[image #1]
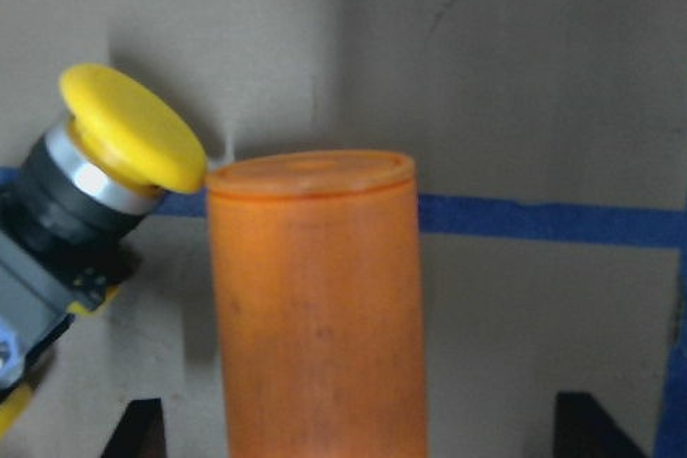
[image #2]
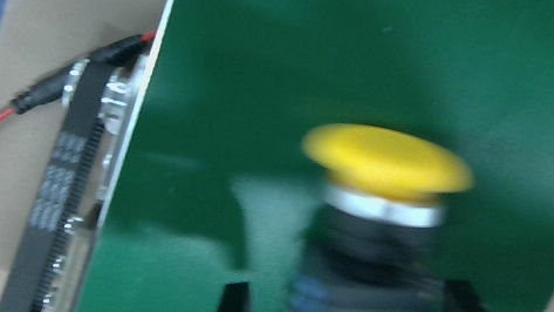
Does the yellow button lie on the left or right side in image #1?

left

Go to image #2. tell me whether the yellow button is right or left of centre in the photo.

right

